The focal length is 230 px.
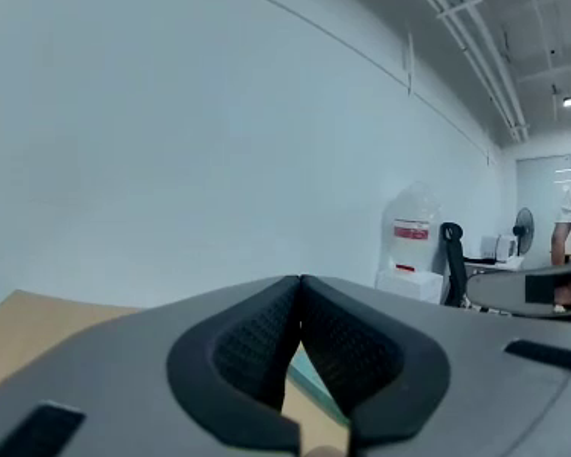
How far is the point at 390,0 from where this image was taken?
53.14 inches

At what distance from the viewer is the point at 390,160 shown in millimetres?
1439

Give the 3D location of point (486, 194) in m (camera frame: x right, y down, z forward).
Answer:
(3.149, -0.355, 2.886)

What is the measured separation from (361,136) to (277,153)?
609mm

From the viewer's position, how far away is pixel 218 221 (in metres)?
0.905

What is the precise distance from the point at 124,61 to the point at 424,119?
2173mm

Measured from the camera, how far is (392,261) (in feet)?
4.719

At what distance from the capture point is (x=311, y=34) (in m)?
0.995

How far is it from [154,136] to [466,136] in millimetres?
3341

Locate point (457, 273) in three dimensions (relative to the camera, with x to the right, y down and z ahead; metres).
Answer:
(1.511, 0.483, 1.815)

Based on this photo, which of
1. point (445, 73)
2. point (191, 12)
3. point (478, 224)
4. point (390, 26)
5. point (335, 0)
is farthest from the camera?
point (478, 224)

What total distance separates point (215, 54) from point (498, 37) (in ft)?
13.940

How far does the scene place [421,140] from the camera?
65.05 inches

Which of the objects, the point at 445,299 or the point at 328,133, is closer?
the point at 328,133

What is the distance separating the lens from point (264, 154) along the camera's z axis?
96.7 centimetres

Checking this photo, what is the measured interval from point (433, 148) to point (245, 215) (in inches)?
72.81

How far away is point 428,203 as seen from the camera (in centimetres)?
127.0

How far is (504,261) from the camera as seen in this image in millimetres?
2020

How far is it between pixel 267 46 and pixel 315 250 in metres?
1.054

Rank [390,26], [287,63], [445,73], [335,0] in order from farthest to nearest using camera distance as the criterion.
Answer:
[445,73] → [390,26] → [335,0] → [287,63]

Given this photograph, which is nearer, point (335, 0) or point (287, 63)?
point (287, 63)

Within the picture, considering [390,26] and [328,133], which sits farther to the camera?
[390,26]

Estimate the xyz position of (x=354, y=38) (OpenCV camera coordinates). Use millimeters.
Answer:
(460, -1254, 1160)
